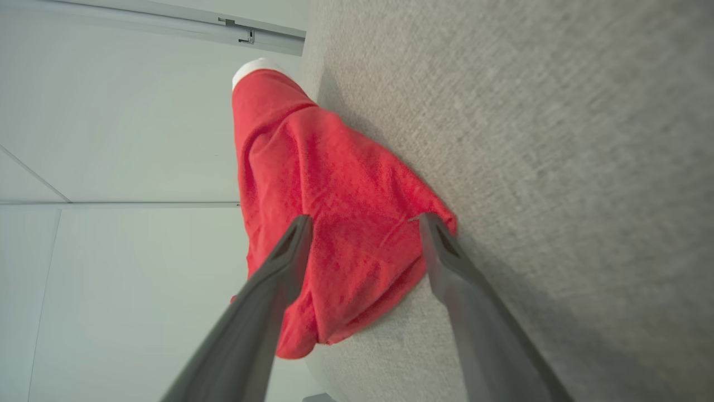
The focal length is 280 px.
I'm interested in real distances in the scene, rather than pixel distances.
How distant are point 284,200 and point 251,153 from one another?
0.032 m

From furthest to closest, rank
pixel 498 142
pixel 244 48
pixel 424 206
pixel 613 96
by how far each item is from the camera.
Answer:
1. pixel 244 48
2. pixel 424 206
3. pixel 498 142
4. pixel 613 96

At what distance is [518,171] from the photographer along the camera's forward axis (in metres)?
0.069

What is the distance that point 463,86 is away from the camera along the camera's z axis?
0.262 ft

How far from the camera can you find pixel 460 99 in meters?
0.082

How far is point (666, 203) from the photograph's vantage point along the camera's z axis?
46 millimetres

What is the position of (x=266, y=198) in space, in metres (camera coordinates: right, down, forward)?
(-0.041, 0.000, 0.126)

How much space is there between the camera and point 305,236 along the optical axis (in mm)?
95

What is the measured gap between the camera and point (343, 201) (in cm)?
11.3

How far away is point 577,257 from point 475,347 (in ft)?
0.102

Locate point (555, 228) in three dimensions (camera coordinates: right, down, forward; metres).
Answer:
(0.046, 0.007, 0.064)

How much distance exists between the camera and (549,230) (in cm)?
6.5

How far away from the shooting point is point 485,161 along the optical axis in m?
0.077

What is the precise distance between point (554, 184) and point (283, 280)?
73 millimetres

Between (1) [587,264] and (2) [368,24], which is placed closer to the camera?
(1) [587,264]

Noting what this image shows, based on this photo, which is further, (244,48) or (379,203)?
(244,48)

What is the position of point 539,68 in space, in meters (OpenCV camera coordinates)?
(0.041, -0.029, 0.061)

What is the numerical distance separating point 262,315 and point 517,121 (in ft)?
0.260

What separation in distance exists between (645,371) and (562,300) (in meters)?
0.019

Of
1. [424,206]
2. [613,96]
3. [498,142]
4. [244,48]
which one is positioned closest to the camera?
[613,96]

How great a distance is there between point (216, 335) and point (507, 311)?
0.068 m

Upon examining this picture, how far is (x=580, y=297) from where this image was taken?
0.062 m

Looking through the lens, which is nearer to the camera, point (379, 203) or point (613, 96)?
point (613, 96)
